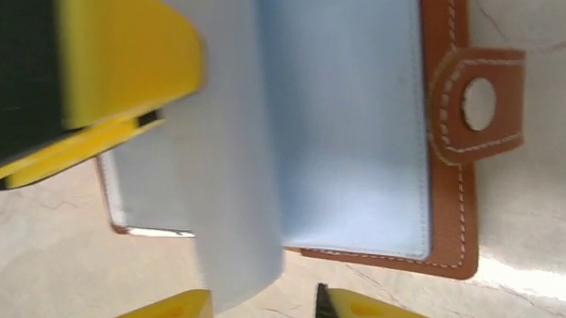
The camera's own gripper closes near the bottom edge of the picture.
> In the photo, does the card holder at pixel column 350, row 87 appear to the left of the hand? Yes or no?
no
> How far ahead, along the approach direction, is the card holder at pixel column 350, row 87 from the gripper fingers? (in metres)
Roughly 0.05 m.
